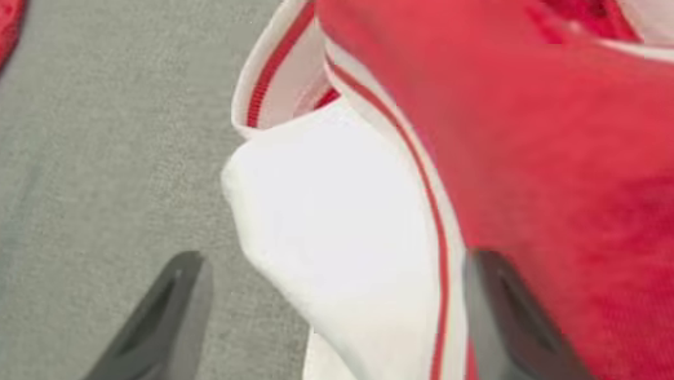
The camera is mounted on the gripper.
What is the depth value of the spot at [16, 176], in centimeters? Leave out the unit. 31.8
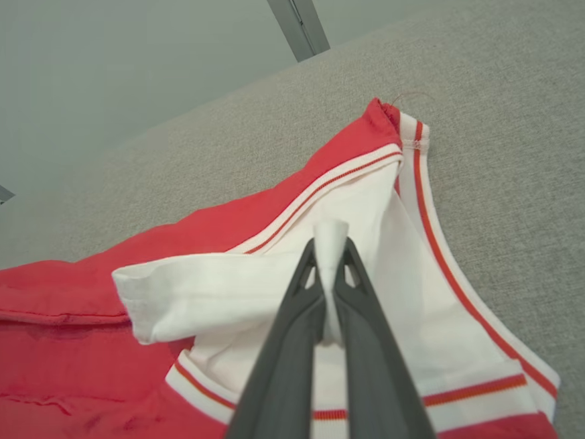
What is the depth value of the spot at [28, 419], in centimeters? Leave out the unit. 20.2
